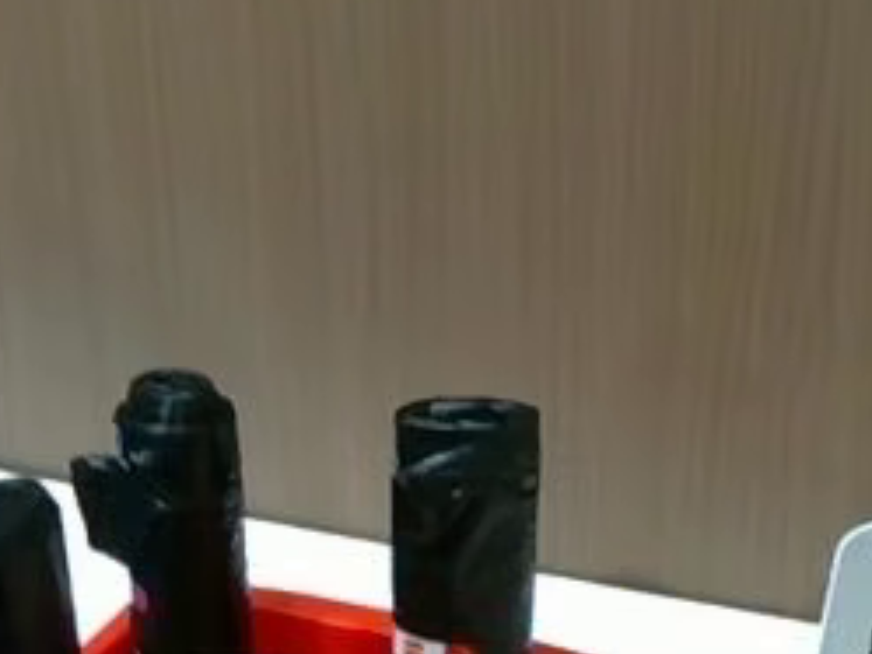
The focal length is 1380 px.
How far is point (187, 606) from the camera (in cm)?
45.0
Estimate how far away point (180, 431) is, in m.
0.44
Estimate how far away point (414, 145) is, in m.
0.60
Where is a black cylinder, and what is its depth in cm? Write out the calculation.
Location: (467, 480)
Endpoints: (395, 651), (525, 652)
Span in the image = √((525 - 395)² + (652 - 651)²) = 130 px
True span ≈ 4.0 cm
Depth = focal length · true span / span in the image = 1380 · 4.0 / 130 = 42.5 cm
